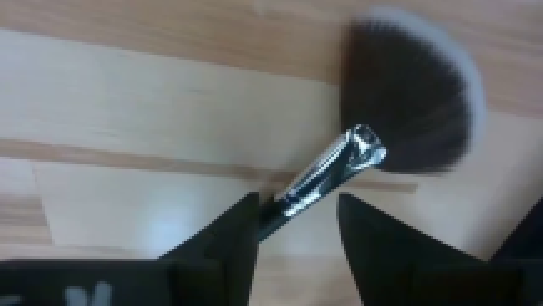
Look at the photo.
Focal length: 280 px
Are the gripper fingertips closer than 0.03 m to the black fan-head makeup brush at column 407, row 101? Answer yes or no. no
